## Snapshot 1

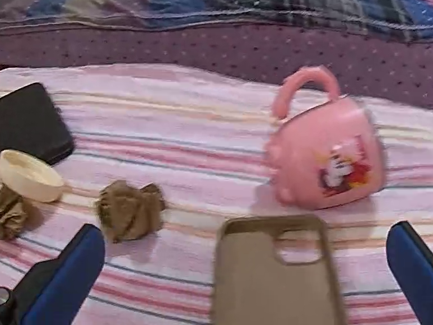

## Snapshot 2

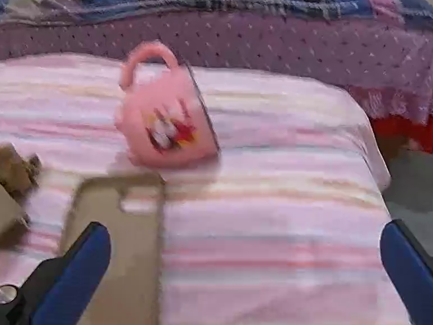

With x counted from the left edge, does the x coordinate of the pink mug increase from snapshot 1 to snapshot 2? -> no
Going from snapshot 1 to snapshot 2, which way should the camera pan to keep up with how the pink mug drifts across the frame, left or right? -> left
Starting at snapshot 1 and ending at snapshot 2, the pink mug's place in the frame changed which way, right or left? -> left
